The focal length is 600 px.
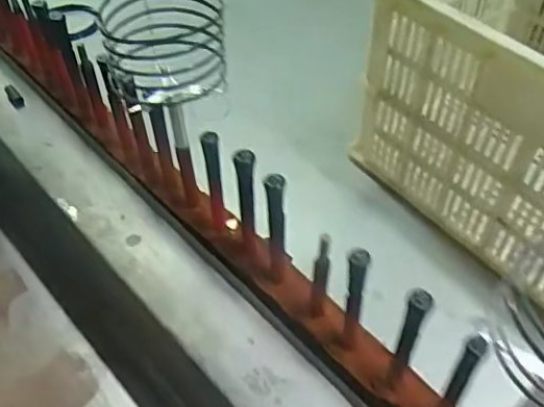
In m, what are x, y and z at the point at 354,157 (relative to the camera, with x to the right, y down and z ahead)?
(0.117, -0.065, 0.844)

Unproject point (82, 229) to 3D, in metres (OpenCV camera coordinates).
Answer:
(-0.238, 0.033, 0.750)

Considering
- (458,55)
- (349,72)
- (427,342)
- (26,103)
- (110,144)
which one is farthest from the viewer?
(349,72)

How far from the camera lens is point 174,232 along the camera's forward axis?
733mm

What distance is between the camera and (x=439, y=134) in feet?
2.251

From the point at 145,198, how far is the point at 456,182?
386mm

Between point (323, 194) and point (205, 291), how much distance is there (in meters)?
0.262

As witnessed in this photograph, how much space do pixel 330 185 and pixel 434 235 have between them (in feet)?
0.566

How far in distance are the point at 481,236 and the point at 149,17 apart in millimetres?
453

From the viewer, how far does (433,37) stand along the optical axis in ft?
2.056

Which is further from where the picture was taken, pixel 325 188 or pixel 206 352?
pixel 325 188

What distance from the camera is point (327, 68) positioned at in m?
1.661

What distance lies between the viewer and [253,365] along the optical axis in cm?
62.6

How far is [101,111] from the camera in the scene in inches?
33.43

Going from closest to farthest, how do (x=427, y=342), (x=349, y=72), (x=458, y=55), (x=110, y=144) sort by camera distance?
(x=458, y=55), (x=427, y=342), (x=110, y=144), (x=349, y=72)

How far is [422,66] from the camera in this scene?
2.155 ft

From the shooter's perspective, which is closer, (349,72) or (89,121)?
(89,121)

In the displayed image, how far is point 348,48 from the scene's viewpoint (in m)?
1.575

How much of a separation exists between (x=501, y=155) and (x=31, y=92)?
693 millimetres

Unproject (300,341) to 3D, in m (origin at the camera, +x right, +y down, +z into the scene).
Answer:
(0.030, 0.144, 0.622)

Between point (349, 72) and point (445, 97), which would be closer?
point (445, 97)

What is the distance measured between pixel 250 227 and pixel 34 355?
0.391 metres

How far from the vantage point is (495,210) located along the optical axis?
2.230 ft
